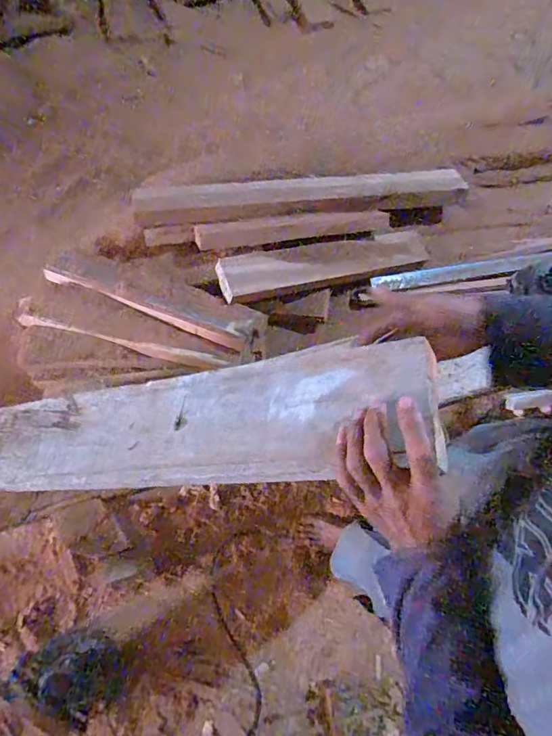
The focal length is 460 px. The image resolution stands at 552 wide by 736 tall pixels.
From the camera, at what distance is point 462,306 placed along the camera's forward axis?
1.460 metres

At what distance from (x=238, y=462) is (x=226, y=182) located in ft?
3.799

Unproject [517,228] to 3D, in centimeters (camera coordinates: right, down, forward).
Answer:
(82.5, -47.4, 158.3)

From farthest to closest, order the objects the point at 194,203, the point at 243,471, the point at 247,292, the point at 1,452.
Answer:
the point at 194,203 > the point at 247,292 > the point at 1,452 > the point at 243,471

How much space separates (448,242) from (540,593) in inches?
56.16

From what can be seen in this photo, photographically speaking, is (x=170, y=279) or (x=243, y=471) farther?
(x=170, y=279)

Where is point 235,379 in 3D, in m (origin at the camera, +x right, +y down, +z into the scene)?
(-0.044, 0.013, 0.495)

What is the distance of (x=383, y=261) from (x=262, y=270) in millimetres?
422

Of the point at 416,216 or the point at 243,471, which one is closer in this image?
the point at 243,471

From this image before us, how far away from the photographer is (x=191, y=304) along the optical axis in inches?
48.38

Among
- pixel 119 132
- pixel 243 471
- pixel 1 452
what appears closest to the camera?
pixel 243 471

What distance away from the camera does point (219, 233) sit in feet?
4.320

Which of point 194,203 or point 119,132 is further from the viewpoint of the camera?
point 119,132

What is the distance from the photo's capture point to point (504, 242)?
1560 mm

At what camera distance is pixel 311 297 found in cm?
133.8

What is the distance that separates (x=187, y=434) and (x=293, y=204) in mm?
1068

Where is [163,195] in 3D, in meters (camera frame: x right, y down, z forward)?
(-0.333, -0.510, 1.371)

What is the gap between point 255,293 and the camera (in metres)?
1.230

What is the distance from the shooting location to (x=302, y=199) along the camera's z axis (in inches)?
55.13

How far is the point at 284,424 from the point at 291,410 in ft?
0.049

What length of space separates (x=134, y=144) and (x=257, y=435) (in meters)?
1.553

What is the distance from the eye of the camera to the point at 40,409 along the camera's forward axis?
619 mm

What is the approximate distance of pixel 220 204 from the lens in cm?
139.9
